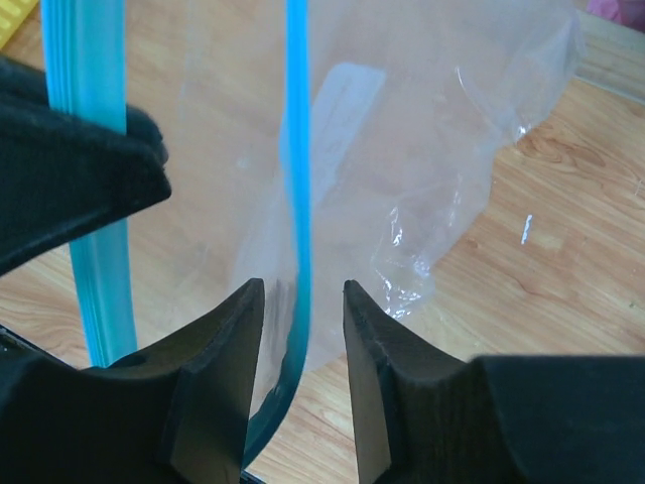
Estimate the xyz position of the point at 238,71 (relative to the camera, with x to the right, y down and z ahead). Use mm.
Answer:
(-72, -149, 346)

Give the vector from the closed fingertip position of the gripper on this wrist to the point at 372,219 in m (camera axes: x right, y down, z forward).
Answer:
(0.052, -0.037, 0.186)

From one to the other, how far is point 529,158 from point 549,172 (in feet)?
0.069

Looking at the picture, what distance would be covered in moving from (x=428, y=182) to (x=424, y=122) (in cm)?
5.2

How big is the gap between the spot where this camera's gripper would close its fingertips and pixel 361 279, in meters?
0.188

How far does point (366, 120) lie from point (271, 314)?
0.607 feet

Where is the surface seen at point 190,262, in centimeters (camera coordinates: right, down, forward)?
(-11.0, 2.0, 33.6)

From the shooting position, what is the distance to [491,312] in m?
0.328

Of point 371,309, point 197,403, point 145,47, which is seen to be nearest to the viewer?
point 197,403

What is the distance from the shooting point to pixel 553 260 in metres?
0.330

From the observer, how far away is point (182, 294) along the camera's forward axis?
33.5 centimetres

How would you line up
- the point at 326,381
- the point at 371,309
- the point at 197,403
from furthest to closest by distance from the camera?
the point at 326,381 → the point at 371,309 → the point at 197,403

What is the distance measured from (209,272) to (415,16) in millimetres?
289

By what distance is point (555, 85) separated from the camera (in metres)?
0.339

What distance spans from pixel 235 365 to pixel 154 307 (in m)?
0.266

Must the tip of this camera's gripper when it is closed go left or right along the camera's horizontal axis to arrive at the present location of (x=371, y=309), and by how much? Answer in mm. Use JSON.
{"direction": "right", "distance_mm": 21}

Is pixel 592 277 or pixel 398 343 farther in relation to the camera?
pixel 592 277

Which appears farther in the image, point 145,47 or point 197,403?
point 145,47

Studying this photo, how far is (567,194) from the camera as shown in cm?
33.3

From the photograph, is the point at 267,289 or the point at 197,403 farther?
the point at 267,289

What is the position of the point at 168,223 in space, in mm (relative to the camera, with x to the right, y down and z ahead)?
(-131, -14, 339)

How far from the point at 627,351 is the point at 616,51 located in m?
0.240

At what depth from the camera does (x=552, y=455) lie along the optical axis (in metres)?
0.029

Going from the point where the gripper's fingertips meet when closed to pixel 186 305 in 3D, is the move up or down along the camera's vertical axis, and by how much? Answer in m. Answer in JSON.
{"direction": "down", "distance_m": 0.036}

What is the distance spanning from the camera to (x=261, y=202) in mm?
338

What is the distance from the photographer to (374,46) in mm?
345

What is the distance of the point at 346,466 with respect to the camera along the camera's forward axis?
1.059 feet
